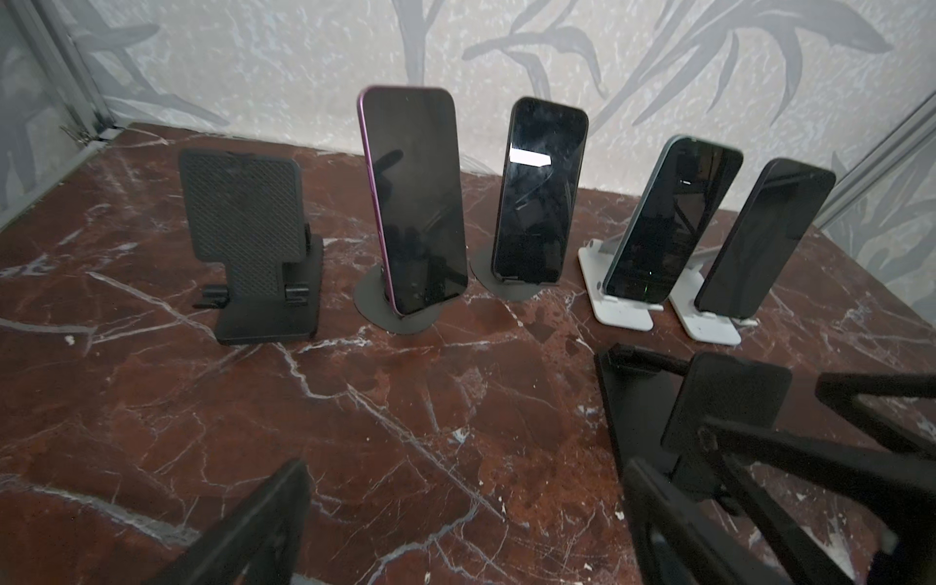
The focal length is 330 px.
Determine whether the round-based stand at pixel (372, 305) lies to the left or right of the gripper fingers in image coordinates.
left
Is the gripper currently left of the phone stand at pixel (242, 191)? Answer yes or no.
no
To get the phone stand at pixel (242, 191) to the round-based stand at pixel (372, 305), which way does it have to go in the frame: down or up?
down
